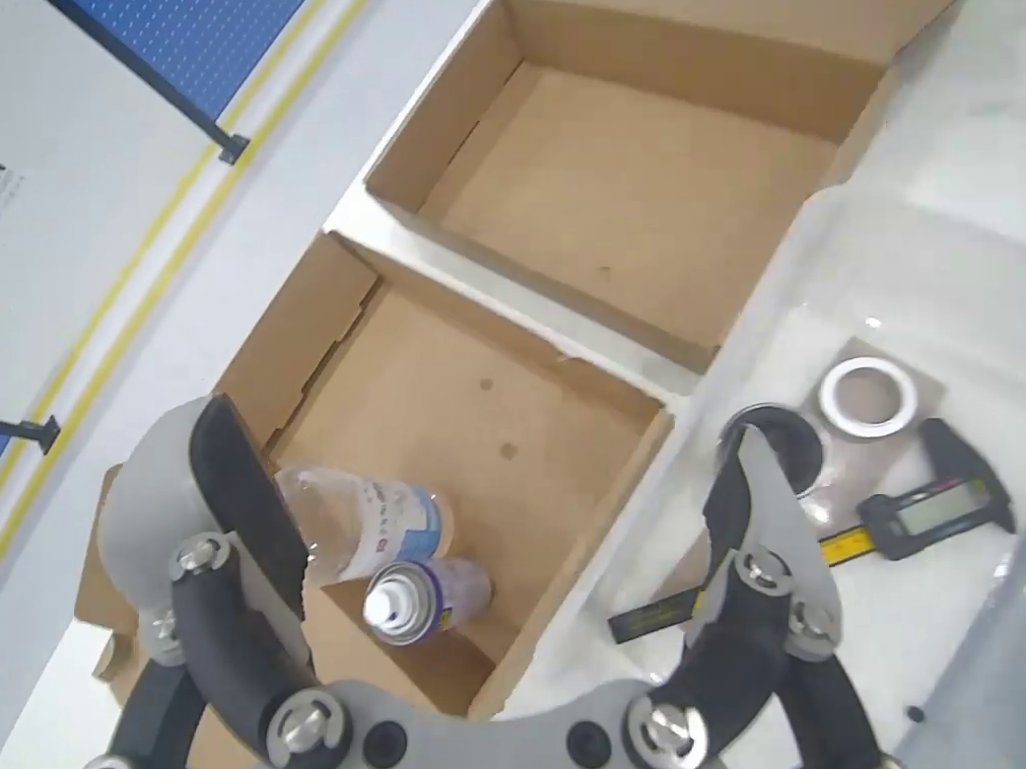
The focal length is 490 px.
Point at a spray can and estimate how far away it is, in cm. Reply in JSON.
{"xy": [412, 602], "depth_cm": 25.8}
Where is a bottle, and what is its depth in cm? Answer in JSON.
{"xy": [358, 527], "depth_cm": 26.0}
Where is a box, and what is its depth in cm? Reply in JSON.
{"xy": [679, 62], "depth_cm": 36.3}
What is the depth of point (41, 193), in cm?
167.0
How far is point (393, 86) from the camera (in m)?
1.791
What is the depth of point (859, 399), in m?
0.289
